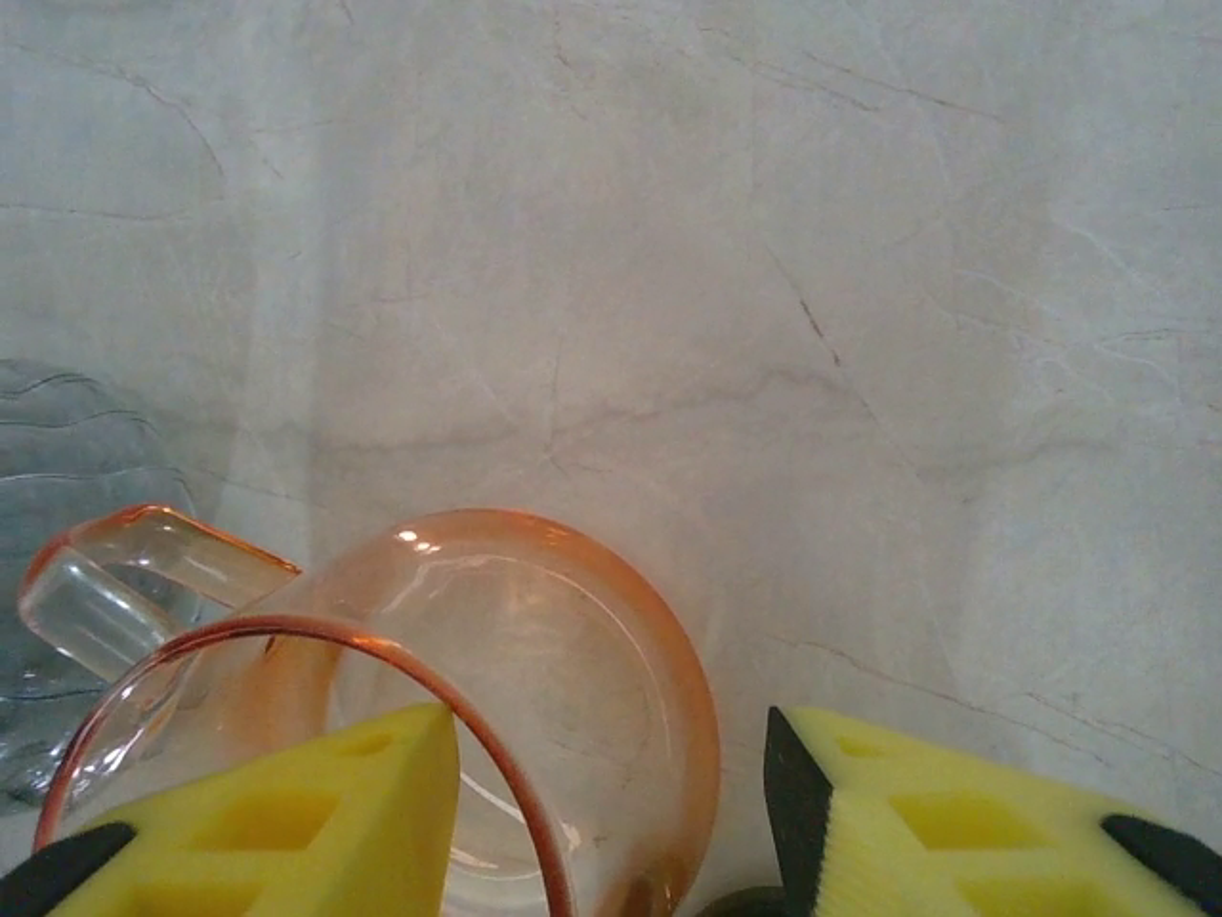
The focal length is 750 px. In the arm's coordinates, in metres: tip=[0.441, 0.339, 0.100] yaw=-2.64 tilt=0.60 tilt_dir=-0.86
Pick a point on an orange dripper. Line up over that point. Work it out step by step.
Orange dripper: pixel (573, 640)
Where the gripper would land: (661, 658)
Offset right in the picture ≈ -0.021 m
Offset up in the picture ≈ 0.003 m
Picture right, in the arm's axes = (cos(yaw), sin(yaw)) = (cos(-2.64), sin(-2.64)) = (-0.877, -0.481)
Picture up, in the arm's axes = (-sin(yaw), cos(yaw)) = (0.481, -0.877)
Move = offset right · picture right + offset up · picture up = -0.021 · (-0.877, -0.481) + 0.003 · (0.481, -0.877) = (0.020, 0.007) m
Goal = tip + move = (0.441, 0.339) + (0.020, 0.007) = (0.461, 0.346) m
Length of the move = √(0.020² + 0.007²) = 0.021 m
Already lined up (within 0.02 m)? 0.021 ≥ 0.02, so no
